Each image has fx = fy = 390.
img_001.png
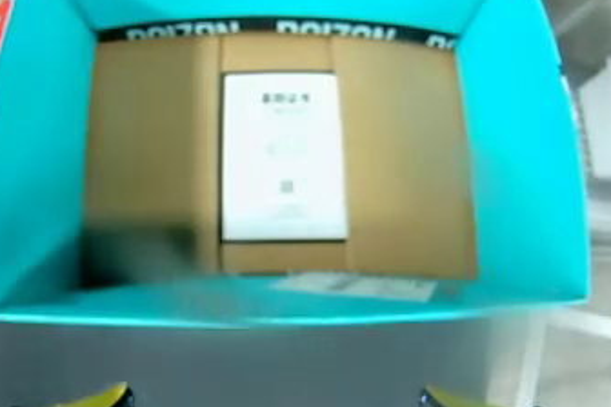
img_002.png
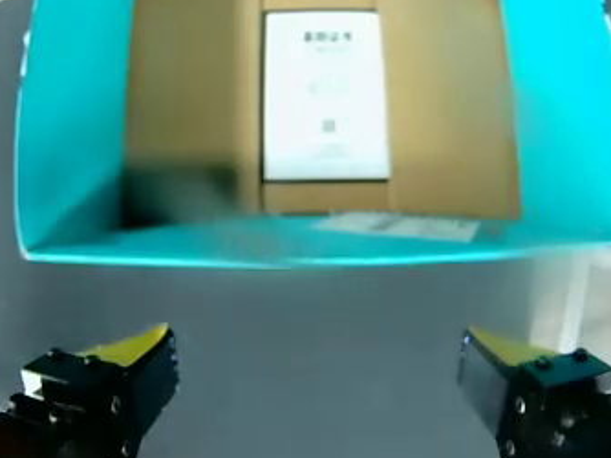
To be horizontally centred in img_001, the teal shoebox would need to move right.
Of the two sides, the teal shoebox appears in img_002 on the left.
